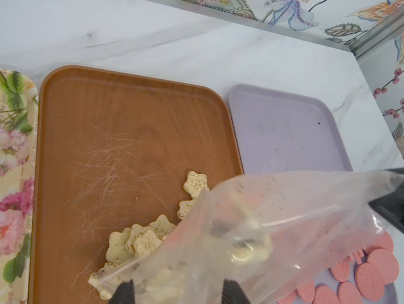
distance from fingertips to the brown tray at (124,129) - 8.3in
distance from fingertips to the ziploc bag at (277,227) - 1.7in
